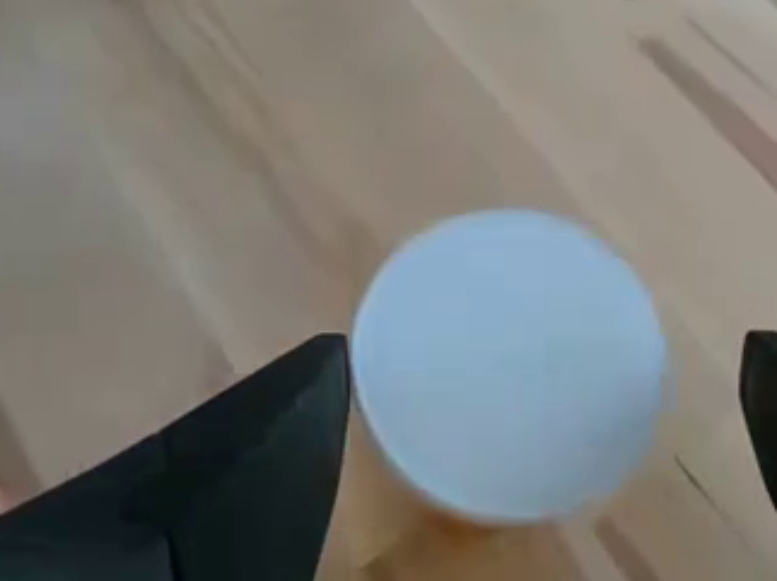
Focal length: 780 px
[request] Sideways distance, fingertips to the white-capped orange bottle?
[reply] Left 0.3 inches.
[request] the depth at the white-capped orange bottle?
A. 2.1 inches B. 4.2 inches
[reply] B.
